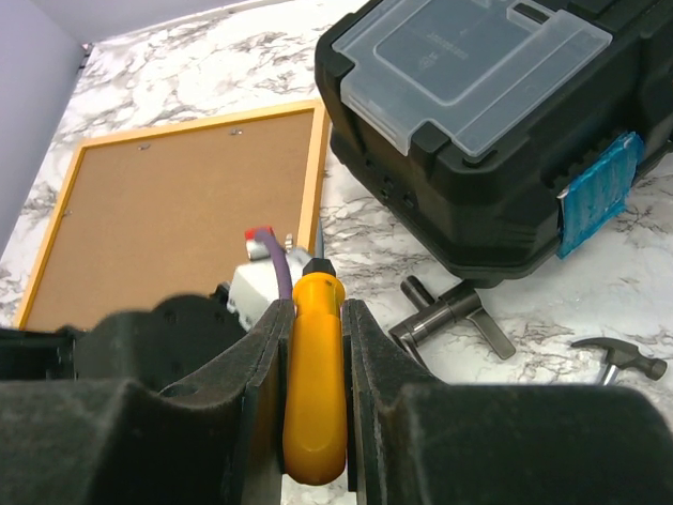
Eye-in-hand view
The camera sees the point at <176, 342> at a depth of 19.9 centimeters.
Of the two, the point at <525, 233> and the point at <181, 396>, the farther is the point at <525, 233>.
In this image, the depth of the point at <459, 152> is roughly 23.3 centimeters.
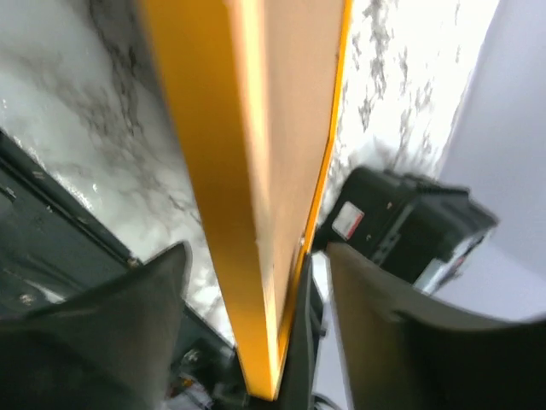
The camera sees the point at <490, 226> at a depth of 66.2 centimeters.
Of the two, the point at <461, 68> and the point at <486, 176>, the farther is the point at <486, 176>.
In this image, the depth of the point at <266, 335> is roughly 16.8 centimeters.
